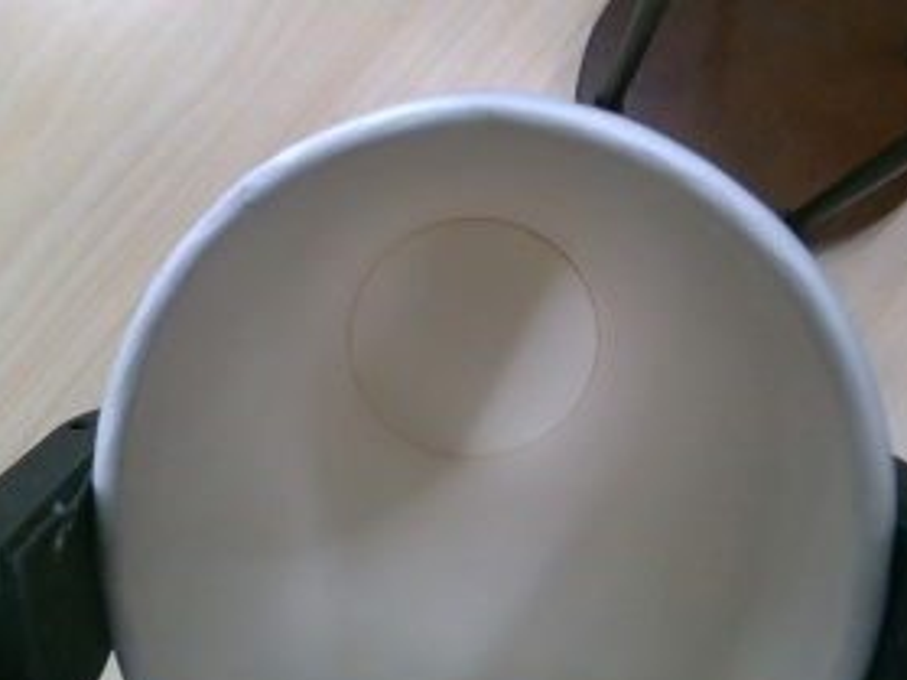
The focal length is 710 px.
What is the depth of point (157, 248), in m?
0.240
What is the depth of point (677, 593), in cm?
8.7
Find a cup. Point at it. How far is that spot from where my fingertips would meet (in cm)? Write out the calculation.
Where the fingertips would meet: at (431, 437), depth ≈ 11.4 cm
Cup: at (495, 489), depth ≈ 13.3 cm
Forward = object depth − fingertip depth = 13.3 − 11.4 = 1.9 cm
Right of the fingertips ≈ 1.4 cm
Down from the fingertips ≈ 1.1 cm
Distance = √(forward² + right² + down²) = √(1.9² + 1.4² + 1.1²) = 2.6 cm
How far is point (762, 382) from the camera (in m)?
0.076
